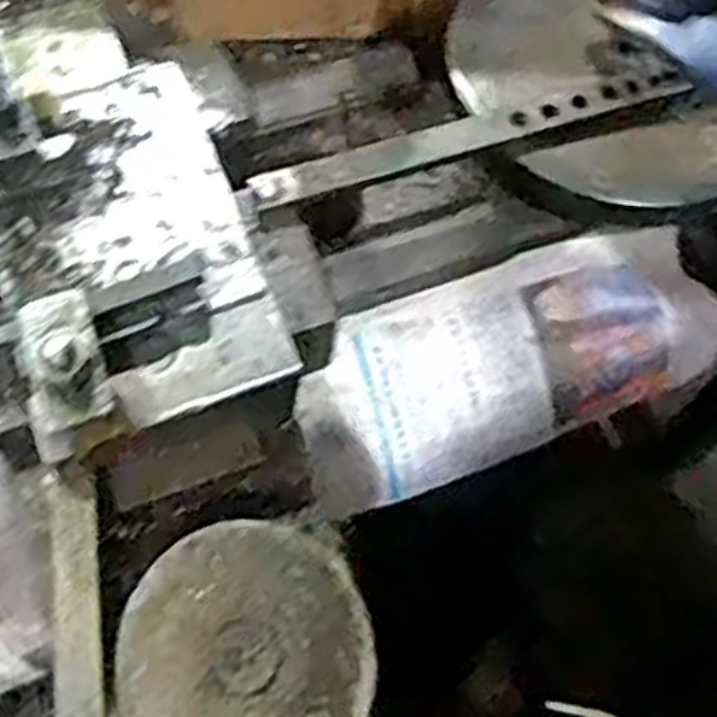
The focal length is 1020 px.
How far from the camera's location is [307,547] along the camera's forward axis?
445 mm

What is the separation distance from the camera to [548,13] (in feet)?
1.959

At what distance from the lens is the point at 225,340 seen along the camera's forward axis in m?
0.447

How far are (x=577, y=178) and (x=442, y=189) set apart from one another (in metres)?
0.077

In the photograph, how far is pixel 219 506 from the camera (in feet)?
1.549

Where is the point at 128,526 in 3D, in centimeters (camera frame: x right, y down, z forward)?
(-10.0, 6.9, 45.3)

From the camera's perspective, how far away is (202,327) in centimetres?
44.8

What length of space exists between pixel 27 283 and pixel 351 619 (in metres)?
0.195

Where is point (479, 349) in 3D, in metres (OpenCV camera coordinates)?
(0.071, -0.008, 0.641)

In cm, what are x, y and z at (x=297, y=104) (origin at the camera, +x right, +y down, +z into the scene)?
(-3.7, -15.5, 60.9)

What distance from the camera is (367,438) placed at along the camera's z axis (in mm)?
631

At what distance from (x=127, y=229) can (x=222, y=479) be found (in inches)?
4.71

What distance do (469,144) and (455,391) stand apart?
0.525ft

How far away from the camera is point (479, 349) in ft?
2.104

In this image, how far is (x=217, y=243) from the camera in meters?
0.463

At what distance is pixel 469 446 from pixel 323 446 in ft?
0.292

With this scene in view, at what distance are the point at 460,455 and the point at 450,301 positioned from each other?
91mm

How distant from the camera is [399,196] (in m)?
0.591
